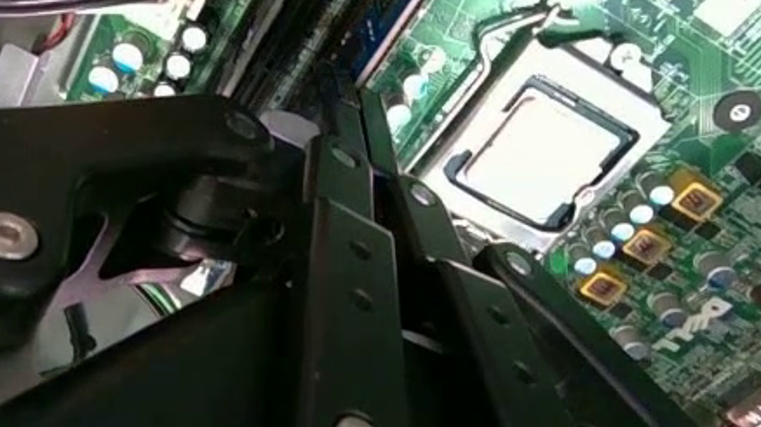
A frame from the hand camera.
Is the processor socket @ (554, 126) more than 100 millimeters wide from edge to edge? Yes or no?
No.
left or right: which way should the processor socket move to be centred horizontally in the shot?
left
